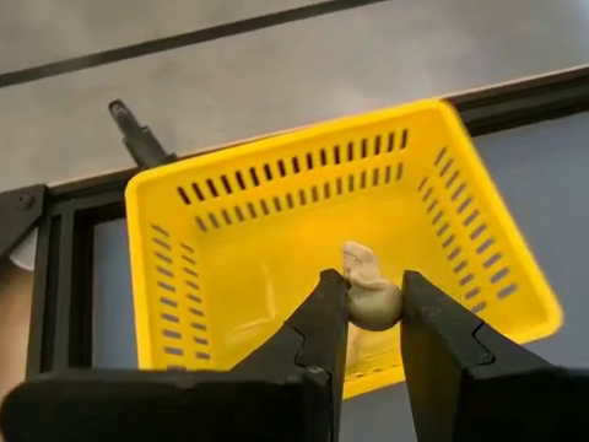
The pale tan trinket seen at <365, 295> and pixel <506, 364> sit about 1.7 in from each other.
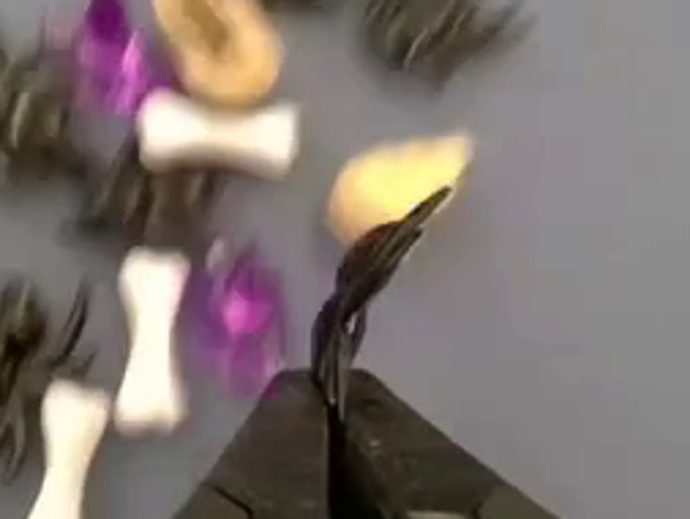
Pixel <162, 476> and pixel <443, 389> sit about 1.7 in from each other.
